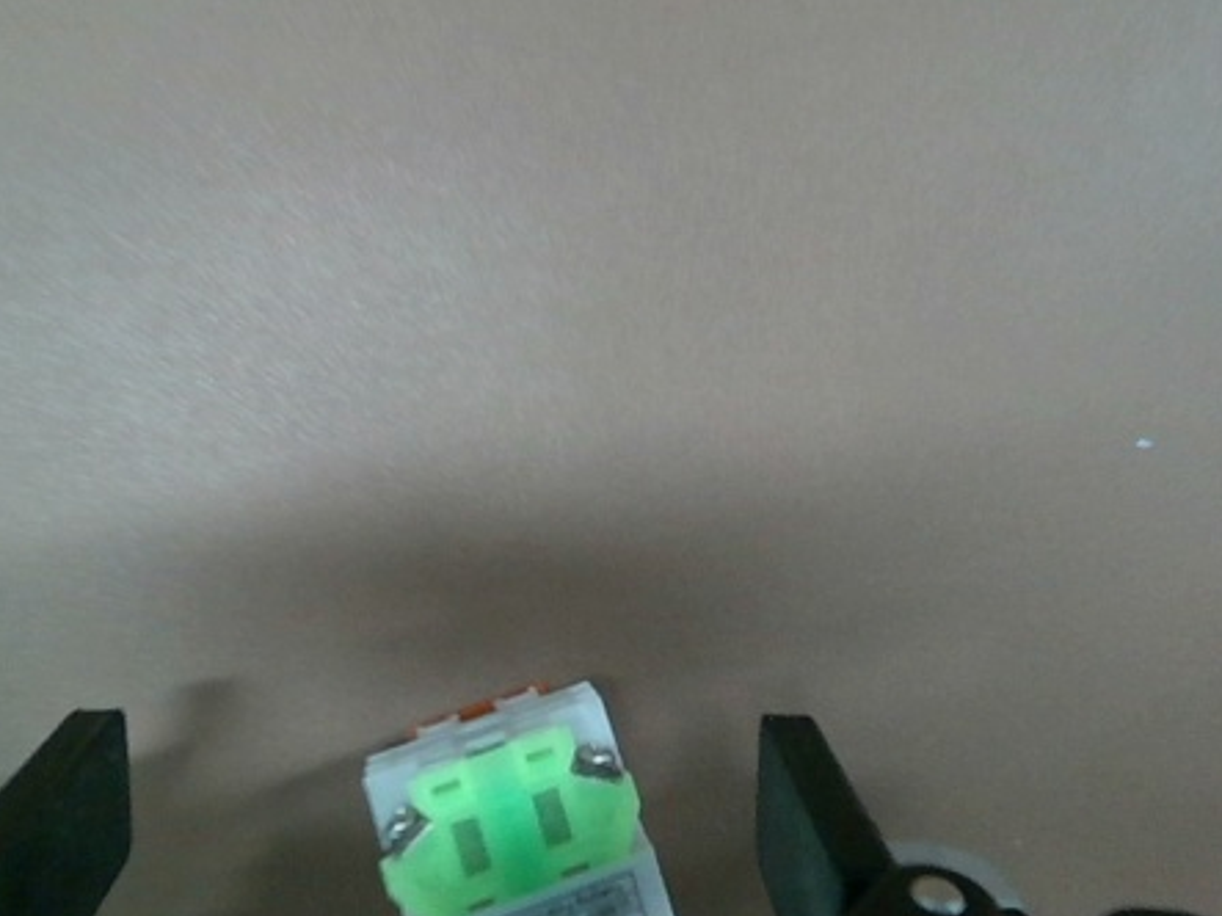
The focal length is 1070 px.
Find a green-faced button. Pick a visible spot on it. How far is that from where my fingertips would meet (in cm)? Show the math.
Where the fingertips would meet: at (446, 739), depth ~ 16.4 cm
Green-faced button: at (522, 859), depth ~ 15.6 cm
Ahead = object depth - fingertip depth = 15.6 - 16.4 = -0.8 cm
Right of the fingertips ~ 1.2 cm
Down from the fingertips ~ 1.5 cm
Straight-line distance = sqrt(ahead**2 + right**2 + down**2) = sqrt((-0.8)**2 + 1.2**2 + 1.5**2) = 2.1 cm
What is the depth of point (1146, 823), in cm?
18.4
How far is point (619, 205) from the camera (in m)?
0.185
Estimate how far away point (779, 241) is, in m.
0.188
